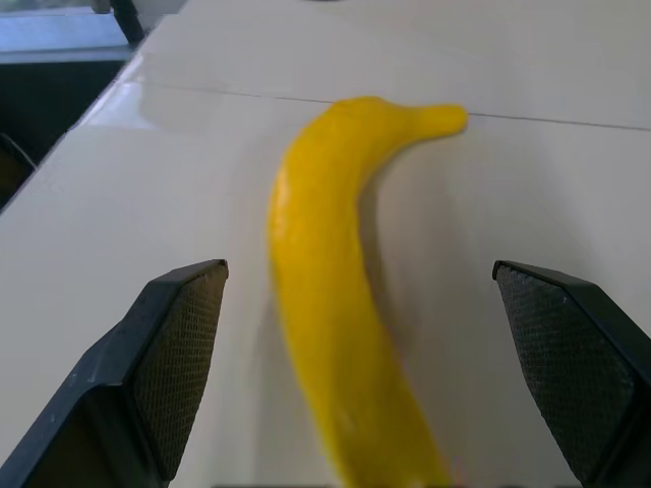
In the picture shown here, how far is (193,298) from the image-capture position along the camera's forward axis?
0.08 metres

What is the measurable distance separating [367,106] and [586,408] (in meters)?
0.12

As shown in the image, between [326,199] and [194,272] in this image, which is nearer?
[194,272]

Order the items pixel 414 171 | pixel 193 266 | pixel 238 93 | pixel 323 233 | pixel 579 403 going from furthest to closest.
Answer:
1. pixel 238 93
2. pixel 414 171
3. pixel 323 233
4. pixel 193 266
5. pixel 579 403

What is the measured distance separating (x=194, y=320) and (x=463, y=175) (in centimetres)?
11.6

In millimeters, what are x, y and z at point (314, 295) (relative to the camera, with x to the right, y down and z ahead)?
(-3, 14, 111)

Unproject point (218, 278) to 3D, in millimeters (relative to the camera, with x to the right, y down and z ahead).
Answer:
(-26, 8, 98)

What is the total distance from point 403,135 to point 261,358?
0.10 meters

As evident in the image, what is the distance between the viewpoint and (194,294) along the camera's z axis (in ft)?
0.27

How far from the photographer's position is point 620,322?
65 millimetres

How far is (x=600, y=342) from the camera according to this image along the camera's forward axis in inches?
2.47

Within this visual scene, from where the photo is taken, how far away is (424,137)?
0.541 ft

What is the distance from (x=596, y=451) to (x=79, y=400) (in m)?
0.08

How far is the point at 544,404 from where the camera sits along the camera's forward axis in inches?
3.13

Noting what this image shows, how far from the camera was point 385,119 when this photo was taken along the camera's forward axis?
152 millimetres

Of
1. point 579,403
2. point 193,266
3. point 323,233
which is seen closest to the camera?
point 579,403

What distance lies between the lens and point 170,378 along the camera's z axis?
68 millimetres

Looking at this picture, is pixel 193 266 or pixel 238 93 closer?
pixel 193 266

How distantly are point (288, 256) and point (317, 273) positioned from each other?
0.01 metres

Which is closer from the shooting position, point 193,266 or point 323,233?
point 193,266

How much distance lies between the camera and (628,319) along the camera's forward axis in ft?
0.22

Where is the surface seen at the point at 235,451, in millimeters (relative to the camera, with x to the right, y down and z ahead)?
(-24, 55, 107)

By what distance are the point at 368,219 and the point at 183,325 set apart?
0.288 feet
